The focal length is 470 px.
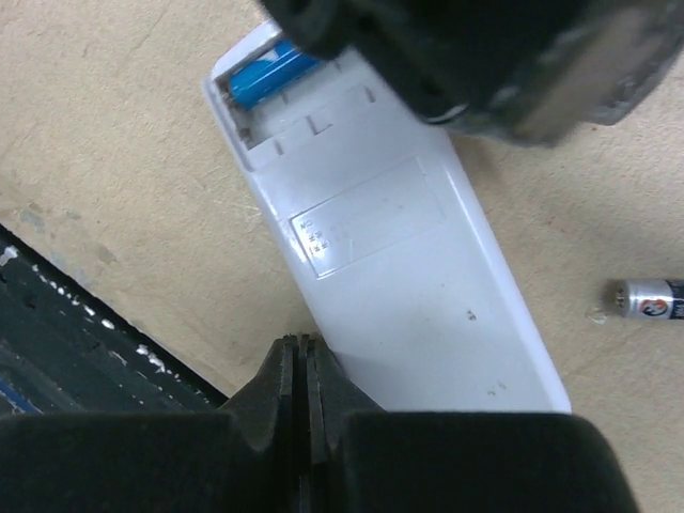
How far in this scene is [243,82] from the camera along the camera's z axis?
116 millimetres

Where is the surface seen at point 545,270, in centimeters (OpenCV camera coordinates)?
(5.5, 0.4, 13.1)

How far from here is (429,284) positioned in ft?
0.409

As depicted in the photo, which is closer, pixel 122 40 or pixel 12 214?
pixel 122 40

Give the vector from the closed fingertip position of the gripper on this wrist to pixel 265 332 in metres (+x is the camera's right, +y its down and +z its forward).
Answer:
(-0.013, -0.002, 0.009)

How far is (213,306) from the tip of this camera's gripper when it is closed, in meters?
0.036

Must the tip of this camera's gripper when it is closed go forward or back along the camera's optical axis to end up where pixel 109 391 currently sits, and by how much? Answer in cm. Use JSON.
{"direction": "forward", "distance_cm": 2.9}

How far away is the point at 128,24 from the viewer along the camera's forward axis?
147mm

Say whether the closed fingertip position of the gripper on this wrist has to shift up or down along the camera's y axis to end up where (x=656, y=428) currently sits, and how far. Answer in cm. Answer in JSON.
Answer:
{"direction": "down", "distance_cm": 1.9}

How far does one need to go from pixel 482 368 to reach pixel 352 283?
0.041 metres

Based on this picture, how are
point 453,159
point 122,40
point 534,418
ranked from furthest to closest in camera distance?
point 122,40
point 453,159
point 534,418

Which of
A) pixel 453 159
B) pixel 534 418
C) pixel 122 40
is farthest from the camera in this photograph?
pixel 122 40

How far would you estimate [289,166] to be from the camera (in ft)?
0.406

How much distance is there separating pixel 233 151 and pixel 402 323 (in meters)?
0.066

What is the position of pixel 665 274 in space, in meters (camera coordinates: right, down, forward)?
(0.082, 0.005, 0.124)

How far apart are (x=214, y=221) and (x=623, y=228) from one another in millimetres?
119

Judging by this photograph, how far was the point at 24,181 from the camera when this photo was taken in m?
0.170

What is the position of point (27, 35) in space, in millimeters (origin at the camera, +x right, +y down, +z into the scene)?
(-112, -79, 157)

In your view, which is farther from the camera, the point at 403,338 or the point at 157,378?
the point at 157,378

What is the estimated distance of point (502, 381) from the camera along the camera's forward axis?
0.404ft

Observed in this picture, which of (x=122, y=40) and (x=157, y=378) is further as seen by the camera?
(x=157, y=378)

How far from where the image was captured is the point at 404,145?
0.118 metres

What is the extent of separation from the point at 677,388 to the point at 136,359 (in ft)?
0.567

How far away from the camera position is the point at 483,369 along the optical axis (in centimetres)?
12.4

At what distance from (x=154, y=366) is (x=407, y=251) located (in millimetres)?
108

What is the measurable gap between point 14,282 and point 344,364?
144 mm

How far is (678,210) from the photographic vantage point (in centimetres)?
12.0
